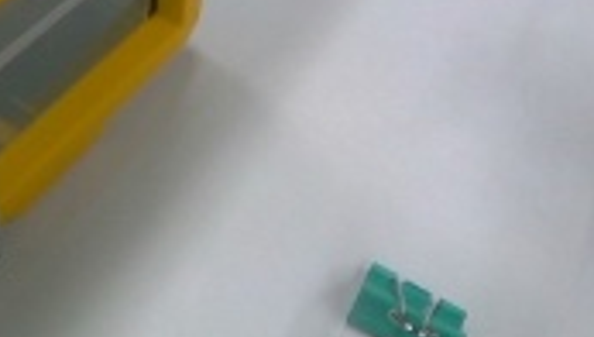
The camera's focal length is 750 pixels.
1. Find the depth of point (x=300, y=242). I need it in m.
0.319 meters or so.
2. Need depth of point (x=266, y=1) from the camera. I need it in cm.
It's about 39.4 centimeters away.
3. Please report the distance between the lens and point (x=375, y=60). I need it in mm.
Point (x=375, y=60) sits about 386 millimeters away.
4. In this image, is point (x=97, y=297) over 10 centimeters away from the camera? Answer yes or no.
yes
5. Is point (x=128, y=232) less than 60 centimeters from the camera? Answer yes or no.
yes
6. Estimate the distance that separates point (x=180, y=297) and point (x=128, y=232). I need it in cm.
roughly 3.5 centimeters
